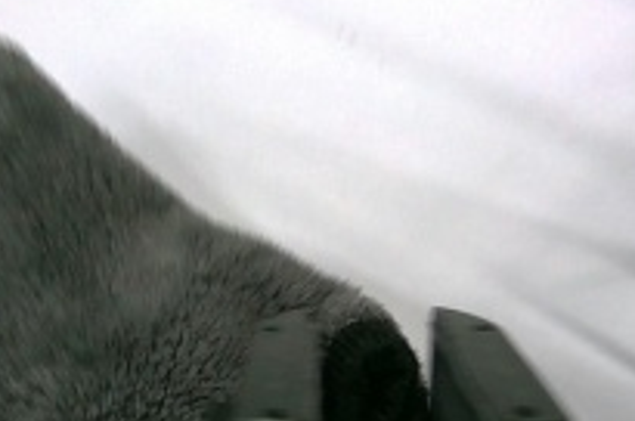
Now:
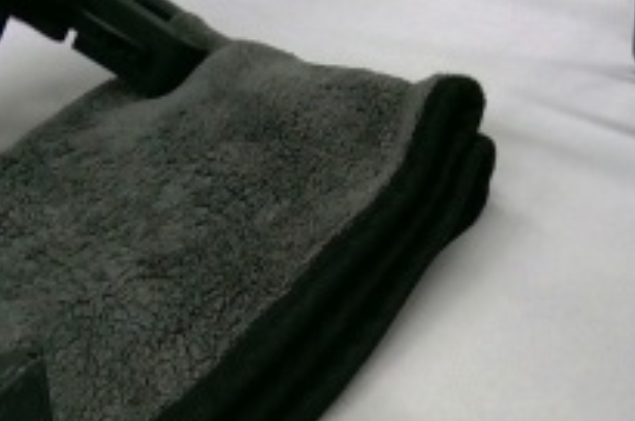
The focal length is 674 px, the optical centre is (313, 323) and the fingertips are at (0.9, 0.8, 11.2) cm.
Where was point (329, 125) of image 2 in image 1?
[208, 359]
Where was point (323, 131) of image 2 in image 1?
[196, 373]
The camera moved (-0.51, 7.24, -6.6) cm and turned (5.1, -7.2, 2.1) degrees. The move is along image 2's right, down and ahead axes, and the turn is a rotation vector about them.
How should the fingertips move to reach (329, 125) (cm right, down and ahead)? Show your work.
Same point in image 1: (208, 359)
Lens distortion: small
Corrected for the turn = (208, 359) rotated by (-5.1, 7.2, -2.1) degrees = (295, 421)
Disparity in y = 421 − 125 = 296 px
Pixels from centre = 421 − 323 = 98 px
Depth = (focal length × move down − pixels from centre × move ahead) / disparity = (674 × 7.24 − 98 × (-6.6)) / 296 = (4879.76 − (-646.8)) / 296 = 5526.56 / 296 = 18.7 cm
Right of the camera = (x − centre x) × depth / focal length = (329 − 313) × 18.7 / 674 = 0.4 cm
Down from the camera = (y − centre y) × depth / focal length = (125 − 323) × 18.7 / 674 = -5.5 cm
Offset = (right, down, depth) − fingertips = (0.4, -5.5, 18.7) − (0.9, 0.8, 11.2) = (-0.5, -6.3, 7.5) cm
Would closing now pinch that exact spot? no
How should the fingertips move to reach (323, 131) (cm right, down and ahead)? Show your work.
Same point in image 1: (196, 373)
Lens distortion: small
Corrected for the turn = (196, 373) rotated by (-5.1, 7.2, -2.1) degrees = (284, 436)
Disparity in y = 436 − 131 = 305 px
Pixels from centre = 436 − 323 = 113 px
Depth = (focal length × move down − pixels from centre × move ahead) / disparity = (674 × 7.24 − 113 × (-6.6)) / 305 = (4879.76 − (-745.8)) / 305 = 5625.56 / 305 = 18.4 cm
Right of the camera = (x − centre x) × depth / focal length = (323 − 313) × 18.4 / 674 = 0.3 cm
Down from the camera = (y − centre y) × depth / focal length = (131 − 323) × 18.4 / 674 = -5.2 cm
Offset = (right, down, depth) − fingertips = (0.3, -5.2, 18.4) − (0.9, 0.8, 11.2) = (-0.6, -6.0, 7.2) cm
Would closing now pinch that exact spot? no
